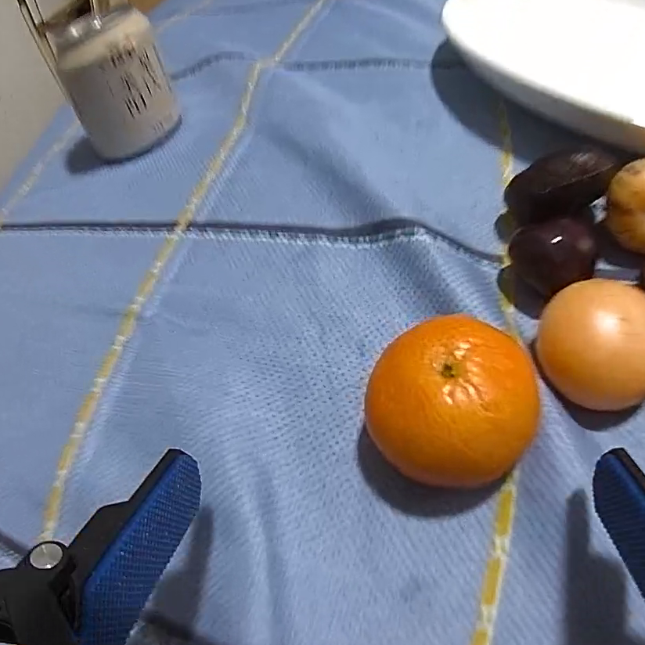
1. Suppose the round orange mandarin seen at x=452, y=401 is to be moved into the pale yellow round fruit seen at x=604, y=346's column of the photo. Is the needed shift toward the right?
yes
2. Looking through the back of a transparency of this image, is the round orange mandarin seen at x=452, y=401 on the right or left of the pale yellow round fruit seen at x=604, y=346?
right
